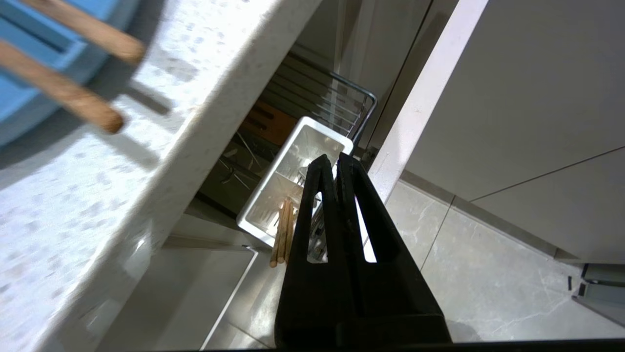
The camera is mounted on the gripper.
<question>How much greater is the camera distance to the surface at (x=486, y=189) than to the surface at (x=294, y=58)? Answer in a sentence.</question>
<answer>The gap is 26.4 cm.</answer>
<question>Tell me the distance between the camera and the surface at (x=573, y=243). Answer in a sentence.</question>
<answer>The camera is 75.0 cm from the surface at (x=573, y=243).</answer>
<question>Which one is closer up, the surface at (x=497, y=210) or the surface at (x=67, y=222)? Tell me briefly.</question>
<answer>The surface at (x=67, y=222), by the look of it.</answer>
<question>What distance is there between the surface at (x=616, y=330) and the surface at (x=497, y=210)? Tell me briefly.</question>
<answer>About 48.4 cm, straight-line.</answer>
